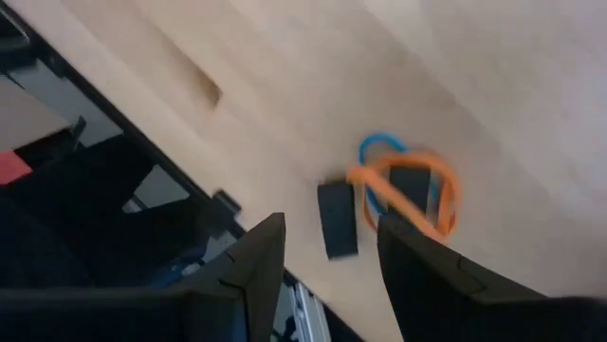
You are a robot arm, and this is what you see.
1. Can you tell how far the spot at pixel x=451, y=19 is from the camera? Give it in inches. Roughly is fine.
Approximately 5 in.
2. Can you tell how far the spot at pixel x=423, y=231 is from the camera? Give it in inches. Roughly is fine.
Approximately 6 in.
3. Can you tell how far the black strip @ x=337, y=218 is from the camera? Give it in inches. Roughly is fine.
Approximately 7 in.
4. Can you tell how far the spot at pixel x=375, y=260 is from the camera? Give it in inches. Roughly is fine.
Approximately 8 in.
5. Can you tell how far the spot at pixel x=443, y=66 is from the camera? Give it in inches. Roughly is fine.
Approximately 5 in.
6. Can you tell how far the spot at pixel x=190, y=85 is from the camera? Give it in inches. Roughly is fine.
Approximately 8 in.
